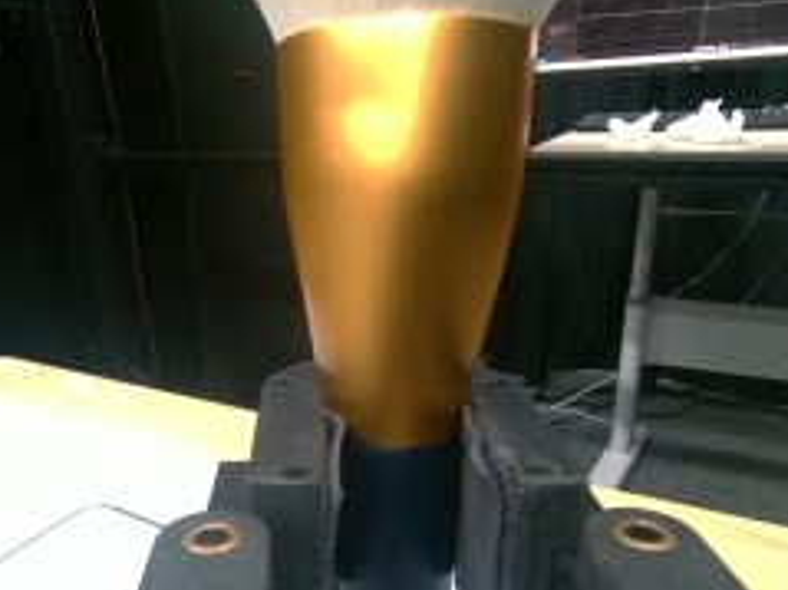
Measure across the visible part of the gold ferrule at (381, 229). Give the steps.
Actual size ≈ 2.6 cm
Endpoints: (291, 229), (509, 229)
Apparent size = 509 - 291 = 218 px
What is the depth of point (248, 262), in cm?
150.9
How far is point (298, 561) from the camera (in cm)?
7.7
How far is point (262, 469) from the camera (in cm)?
7.8
